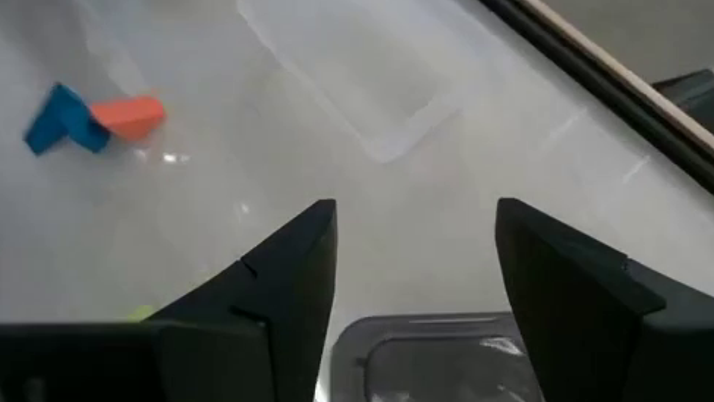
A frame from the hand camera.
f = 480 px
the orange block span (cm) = 5
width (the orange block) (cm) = 4
